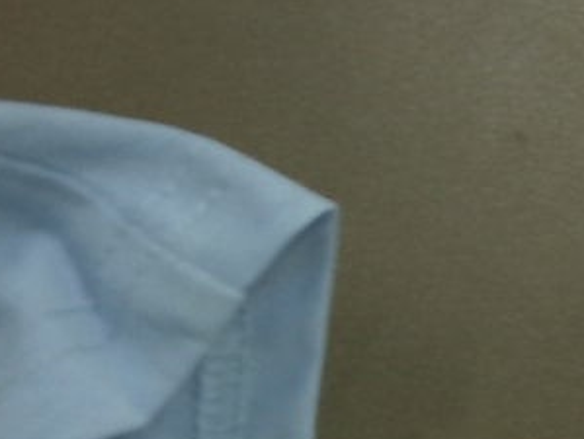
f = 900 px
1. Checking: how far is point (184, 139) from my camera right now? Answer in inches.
5.6 in
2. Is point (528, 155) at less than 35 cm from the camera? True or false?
true
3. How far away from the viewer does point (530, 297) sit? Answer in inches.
6.1 in
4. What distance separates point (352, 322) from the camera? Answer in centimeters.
15.4 cm
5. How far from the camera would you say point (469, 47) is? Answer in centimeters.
16.1 cm
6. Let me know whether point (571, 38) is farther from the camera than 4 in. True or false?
true
